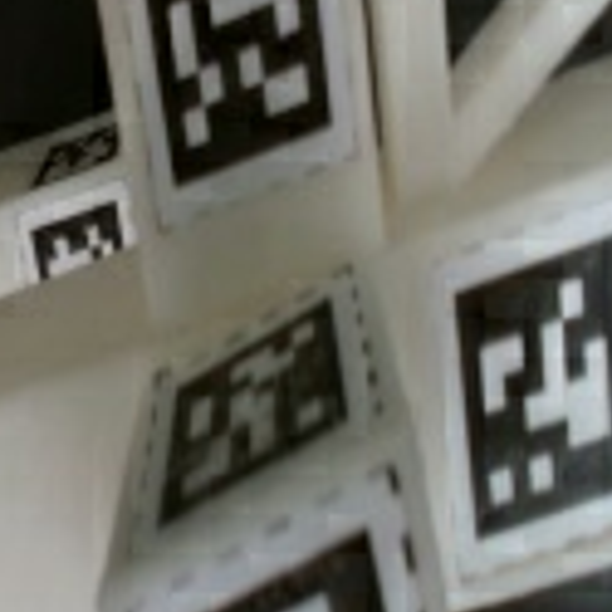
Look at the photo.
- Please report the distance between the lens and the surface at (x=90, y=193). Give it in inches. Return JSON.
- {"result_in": 6.6}
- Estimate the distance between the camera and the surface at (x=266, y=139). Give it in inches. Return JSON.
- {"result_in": 3.7}
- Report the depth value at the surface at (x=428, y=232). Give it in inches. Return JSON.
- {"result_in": 3.9}
